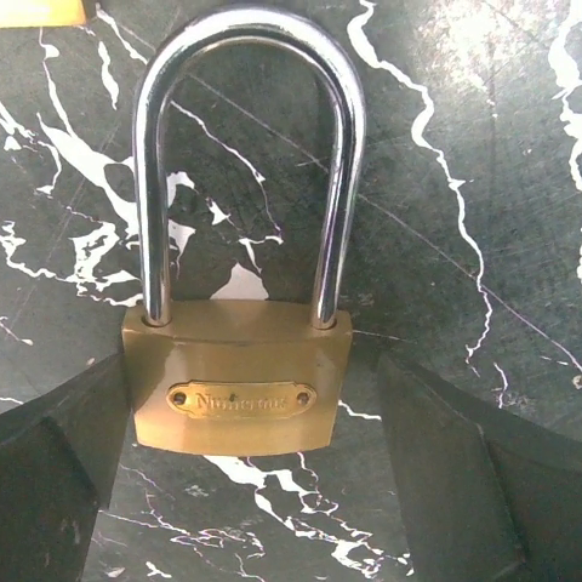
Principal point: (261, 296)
Please provide the x, y, z coordinates, in millimetres, of the steel-shackled brass padlock in a frame centered at the closed fingertips of the gripper and aligned with the camera (x forward, y right, z up).
(-22, 1, 2)

Using the camera's axis convention (x forward, y right, z up), give the vector in millimetres that goes from the gripper's fingertips to the steel shackle.
(-54, 3, 67)

